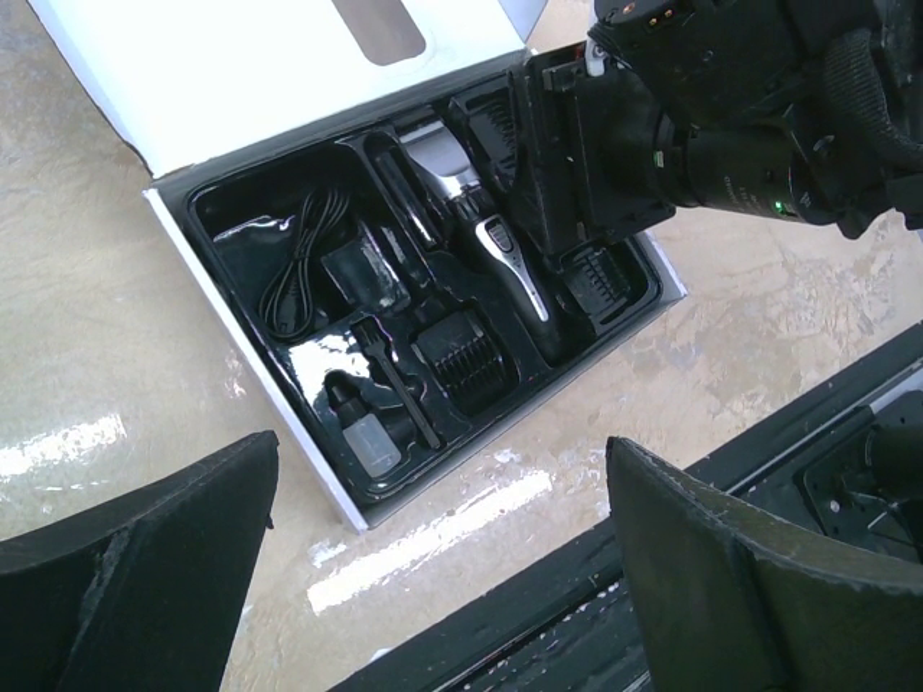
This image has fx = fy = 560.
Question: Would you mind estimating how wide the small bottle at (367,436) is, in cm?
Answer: About 2.0 centimeters

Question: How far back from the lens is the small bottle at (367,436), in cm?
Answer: About 30.0 centimeters

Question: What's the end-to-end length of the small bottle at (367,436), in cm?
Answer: About 5.4 centimeters

